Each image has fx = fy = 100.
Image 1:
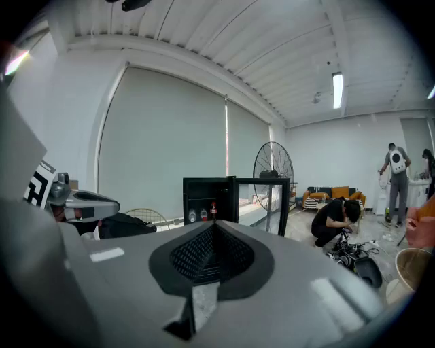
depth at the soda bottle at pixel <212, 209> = 0.87 m
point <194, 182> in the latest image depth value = 0.73 m
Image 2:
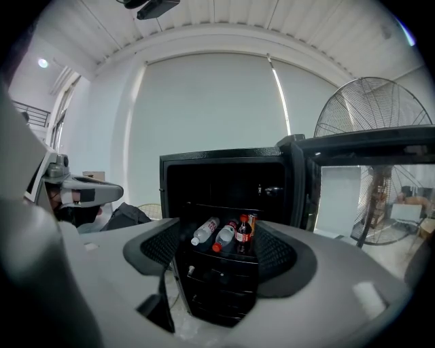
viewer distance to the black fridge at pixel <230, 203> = 0.56 m
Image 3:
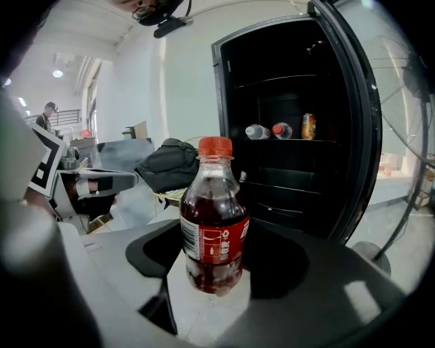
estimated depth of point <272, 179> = 0.51 m
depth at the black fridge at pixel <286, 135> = 0.35 m
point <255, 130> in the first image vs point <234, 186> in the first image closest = point <234, 186> in the first image
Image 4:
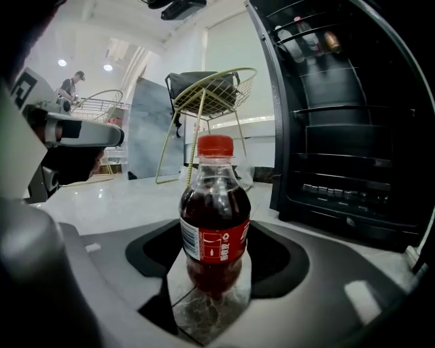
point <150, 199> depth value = 0.34 m
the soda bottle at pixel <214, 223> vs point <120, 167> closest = the soda bottle at pixel <214, 223>
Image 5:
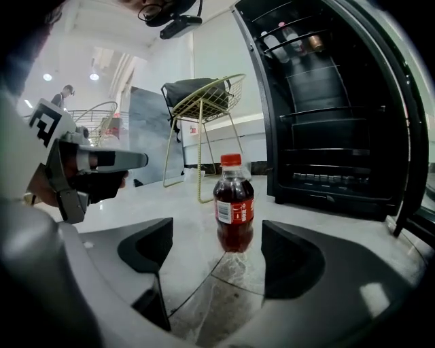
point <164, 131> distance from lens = 0.87 m
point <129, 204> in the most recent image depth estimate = 0.36 m
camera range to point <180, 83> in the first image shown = 1.30 m
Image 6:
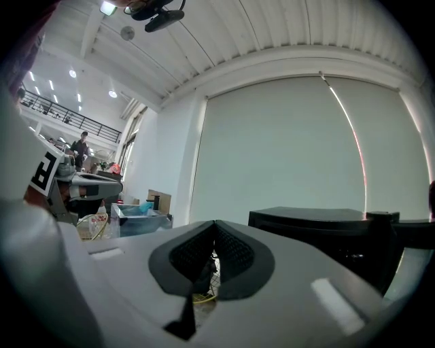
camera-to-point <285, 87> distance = 0.93 m
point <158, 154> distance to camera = 1.50 m
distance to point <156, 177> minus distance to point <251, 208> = 0.52 m
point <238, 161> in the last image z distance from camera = 1.04 m
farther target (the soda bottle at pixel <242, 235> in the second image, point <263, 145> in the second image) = point <263, 145> in the second image
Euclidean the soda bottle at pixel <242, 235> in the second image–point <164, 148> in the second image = 0.96 m
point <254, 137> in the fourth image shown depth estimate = 0.65 m
